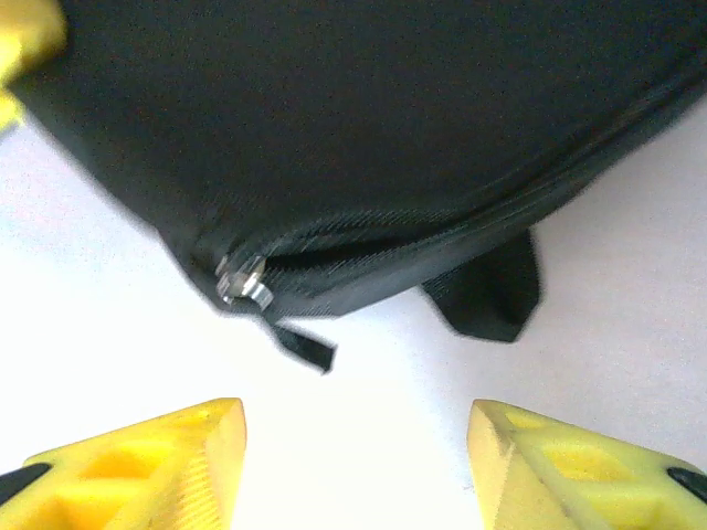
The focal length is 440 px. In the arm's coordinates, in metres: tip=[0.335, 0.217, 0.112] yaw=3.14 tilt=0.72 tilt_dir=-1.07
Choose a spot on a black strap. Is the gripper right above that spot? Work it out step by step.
Black strap: at (487, 298)
Going straight down, the gripper lands at: (446, 377)
Error right in the picture ≈ 0.018 m
Error up in the picture ≈ 0.032 m
Picture right, in the arm's axes = (cos(yaw), sin(yaw)) = (cos(3.14), sin(3.14)) = (-1.000, 0.002)
Picture up, in the arm's axes = (-sin(yaw), cos(yaw)) = (-0.002, -1.000)
Move = error right · picture right + error up · picture up = 0.018 · (-1.000, 0.002) + 0.032 · (-0.002, -1.000) = (-0.018, -0.032) m
Target = tip + move = (0.335, 0.217) + (-0.018, -0.032) = (0.317, 0.185) m
Length of the move = √((-0.018)² + (-0.032)²) = 0.037 m
Lined up (within 0.02 m)? 0.037 ≥ 0.02, so no
